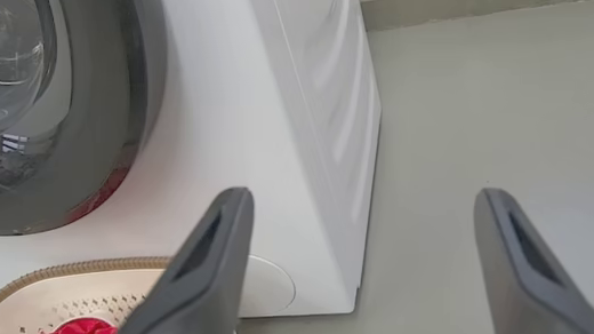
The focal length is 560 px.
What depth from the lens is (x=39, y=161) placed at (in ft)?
1.73

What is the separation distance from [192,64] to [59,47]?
0.10 m

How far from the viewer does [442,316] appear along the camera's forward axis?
0.65m

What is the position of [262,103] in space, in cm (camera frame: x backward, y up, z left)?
(-49.1, 5.6, 3.2)

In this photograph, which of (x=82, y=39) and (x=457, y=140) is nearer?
(x=82, y=39)

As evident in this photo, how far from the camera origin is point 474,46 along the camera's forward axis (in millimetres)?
1138

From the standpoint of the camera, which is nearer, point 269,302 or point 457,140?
point 269,302

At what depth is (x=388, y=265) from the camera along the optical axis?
0.74 metres

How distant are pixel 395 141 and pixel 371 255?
262mm

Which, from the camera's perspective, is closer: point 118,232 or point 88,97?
point 88,97

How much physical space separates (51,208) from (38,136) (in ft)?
0.25

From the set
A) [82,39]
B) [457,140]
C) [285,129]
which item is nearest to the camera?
[82,39]

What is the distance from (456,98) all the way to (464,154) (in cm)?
16.6

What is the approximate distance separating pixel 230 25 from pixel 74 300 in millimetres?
416

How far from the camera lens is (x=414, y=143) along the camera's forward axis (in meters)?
0.94

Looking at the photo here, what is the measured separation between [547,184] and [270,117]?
47.4 centimetres

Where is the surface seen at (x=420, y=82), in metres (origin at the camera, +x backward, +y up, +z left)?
(-1.081, 0.166, -0.239)

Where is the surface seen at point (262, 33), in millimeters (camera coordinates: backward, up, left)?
(-452, 107, 29)

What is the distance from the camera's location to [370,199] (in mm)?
844

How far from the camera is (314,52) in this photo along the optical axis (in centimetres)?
59.5

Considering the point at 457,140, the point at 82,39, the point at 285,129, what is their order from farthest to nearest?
the point at 457,140 > the point at 285,129 > the point at 82,39

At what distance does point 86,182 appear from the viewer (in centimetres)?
52.2

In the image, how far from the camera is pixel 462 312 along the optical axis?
2.137ft
